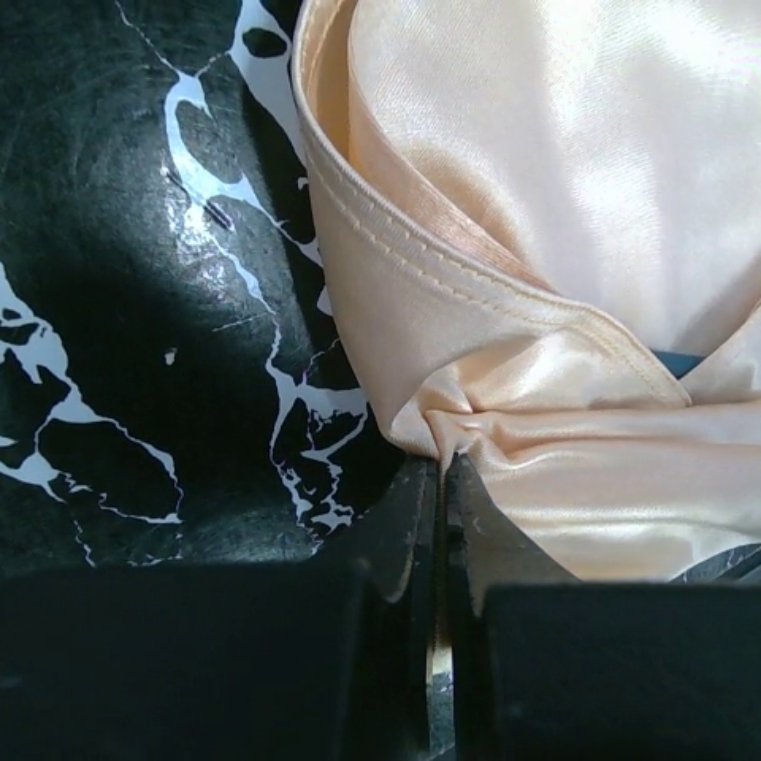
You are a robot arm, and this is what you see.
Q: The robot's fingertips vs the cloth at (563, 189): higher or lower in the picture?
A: Lower.
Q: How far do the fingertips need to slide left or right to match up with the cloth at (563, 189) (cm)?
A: 2.8 cm to the right.
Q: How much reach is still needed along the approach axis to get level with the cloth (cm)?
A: 5.3 cm.
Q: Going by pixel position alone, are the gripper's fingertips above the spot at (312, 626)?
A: Yes.
